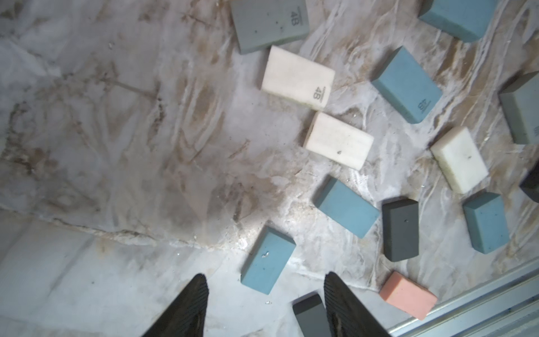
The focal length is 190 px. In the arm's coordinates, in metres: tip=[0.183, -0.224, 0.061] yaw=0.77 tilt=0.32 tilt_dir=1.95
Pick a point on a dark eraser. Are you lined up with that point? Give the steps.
Dark eraser: pixel (309, 316)
Spot straight below the gripper: (258, 234)
Offset right in the picture: about 0.040 m
Offset up in the picture: about -0.067 m
Picture right, in the arm's axes = (cos(yaw), sin(yaw)) = (cos(0.77), sin(0.77)) = (0.718, 0.696)
Picture up, in the arm's axes = (-sin(yaw), cos(yaw)) = (-0.696, 0.718)
Move = offset right * picture right + offset up * picture up = 0.040 * (0.718, 0.696) + (-0.067) * (-0.696, 0.718) = (0.075, -0.020) m
New position = tip + move = (0.183, -0.224) + (0.075, -0.020) = (0.258, -0.244) m
Distance to move = sqrt(0.075^2 + (-0.020)^2) = 0.078 m
Lined up (within 0.02 m)? 0.078 >= 0.02, so no
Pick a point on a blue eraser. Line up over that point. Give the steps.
Blue eraser: pixel (268, 260)
Spot straight below the gripper: (258, 234)
Offset right in the picture: about 0.007 m
Offset up in the picture: about -0.016 m
Picture right, in the arm's axes = (cos(yaw), sin(yaw)) = (cos(0.77), sin(0.77)) = (0.718, 0.696)
Picture up, in the arm's axes = (-sin(yaw), cos(yaw)) = (-0.696, 0.718)
Move = offset right * picture right + offset up * picture up = 0.007 * (0.718, 0.696) + (-0.016) * (-0.696, 0.718) = (0.016, -0.007) m
New position = tip + move = (0.183, -0.224) + (0.016, -0.007) = (0.199, -0.231) m
Distance to move = sqrt(0.016^2 + (-0.007)^2) = 0.017 m
Lined up before the move (within 0.02 m)? 0.017 < 0.02, so yes
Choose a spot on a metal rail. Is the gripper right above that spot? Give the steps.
Metal rail: pixel (481, 306)
Spot straight below the gripper: (258, 234)
Offset right in the picture: about 0.215 m
Offset up in the picture: about -0.084 m
Picture right, in the arm's axes = (cos(yaw), sin(yaw)) = (cos(0.77), sin(0.77)) = (0.718, 0.696)
Picture up, in the arm's axes = (-sin(yaw), cos(yaw)) = (-0.696, 0.718)
Move = offset right * picture right + offset up * picture up = 0.215 * (0.718, 0.696) + (-0.084) * (-0.696, 0.718) = (0.213, 0.089) m
New position = tip + move = (0.183, -0.224) + (0.213, 0.089) = (0.396, -0.135) m
Distance to move = sqrt(0.213^2 + 0.089^2) = 0.231 m
Lined up (within 0.02 m)? 0.231 >= 0.02, so no
